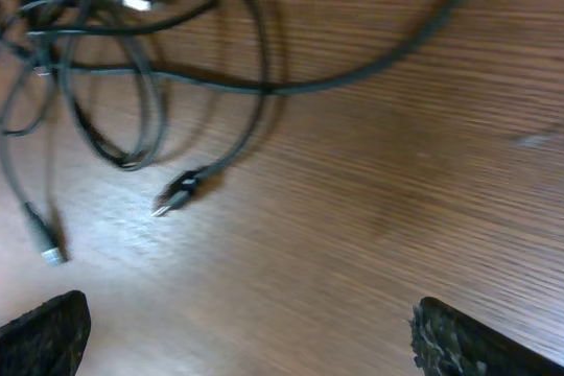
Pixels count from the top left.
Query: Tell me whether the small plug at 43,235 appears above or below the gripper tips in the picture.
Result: above
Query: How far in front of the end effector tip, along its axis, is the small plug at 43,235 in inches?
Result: 5.2
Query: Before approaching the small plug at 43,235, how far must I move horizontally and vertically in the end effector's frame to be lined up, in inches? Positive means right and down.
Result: [-6.0, 2.4]
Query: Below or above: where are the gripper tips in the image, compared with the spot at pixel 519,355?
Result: above
